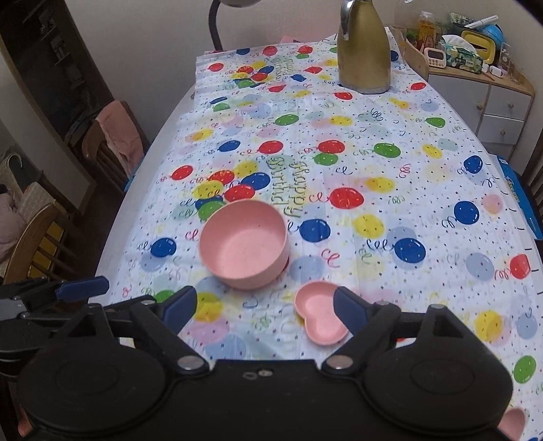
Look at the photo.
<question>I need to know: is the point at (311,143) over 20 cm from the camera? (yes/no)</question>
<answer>Yes.</answer>
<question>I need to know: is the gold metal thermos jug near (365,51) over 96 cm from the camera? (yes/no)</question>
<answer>No.</answer>
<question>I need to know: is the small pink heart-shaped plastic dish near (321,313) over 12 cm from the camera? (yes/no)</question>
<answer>Yes.</answer>
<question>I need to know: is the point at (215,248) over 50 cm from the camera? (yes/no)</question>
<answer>No.</answer>
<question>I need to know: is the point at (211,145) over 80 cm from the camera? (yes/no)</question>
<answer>No.</answer>
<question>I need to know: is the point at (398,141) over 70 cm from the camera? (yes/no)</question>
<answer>No.</answer>
